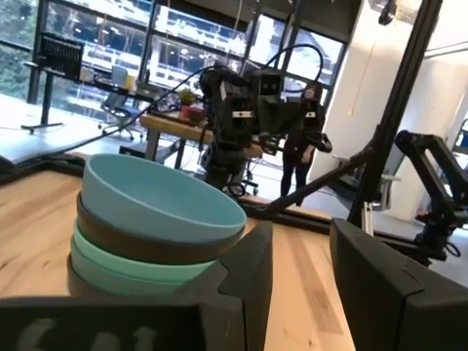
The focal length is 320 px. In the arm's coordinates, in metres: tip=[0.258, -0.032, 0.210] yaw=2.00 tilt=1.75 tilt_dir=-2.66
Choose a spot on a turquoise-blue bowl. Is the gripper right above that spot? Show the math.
Turquoise-blue bowl: at (147, 209)
Going straight down, the gripper lands: below the picture
Gap right in the picture: about -0.087 m
Gap up in the picture: about 0.109 m
Picture right, in the arm's axes = (cos(yaw), sin(yaw)) = (cos(2.00), sin(2.00)) = (-0.416, 0.909)
Picture up, in the arm's axes = (-sin(yaw), cos(yaw)) = (-0.909, -0.416)
Move = gap right * picture right + gap up * picture up = -0.087 * (-0.416, 0.909) + 0.109 * (-0.909, -0.416) = (-0.063, -0.124) m
Goal = tip + move = (0.258, -0.032) + (-0.063, -0.124) = (0.195, -0.156) m
Length of the move = sqrt((-0.063)^2 + (-0.124)^2) = 0.139 m
Lined up (within 0.02 m)? 0.139 >= 0.02, so no
